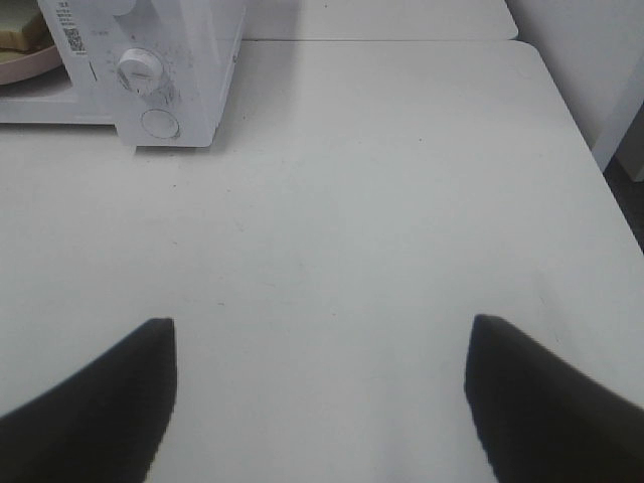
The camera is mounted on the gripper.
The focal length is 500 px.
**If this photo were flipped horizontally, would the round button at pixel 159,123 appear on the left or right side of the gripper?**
right

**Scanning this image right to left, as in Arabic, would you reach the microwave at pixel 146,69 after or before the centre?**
after

